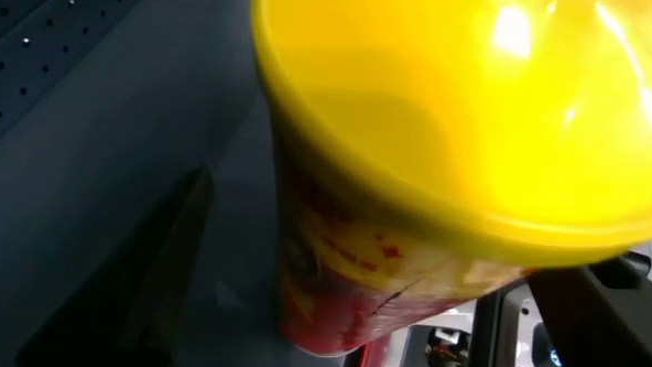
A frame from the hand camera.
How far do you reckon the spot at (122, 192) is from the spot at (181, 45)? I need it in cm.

16.0 cm.

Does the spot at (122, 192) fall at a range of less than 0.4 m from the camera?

Yep.

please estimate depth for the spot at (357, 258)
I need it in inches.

2.8 in.

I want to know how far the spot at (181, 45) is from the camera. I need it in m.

0.344 m.

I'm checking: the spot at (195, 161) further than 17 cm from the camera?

Yep.

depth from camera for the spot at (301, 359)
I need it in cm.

21.3 cm.

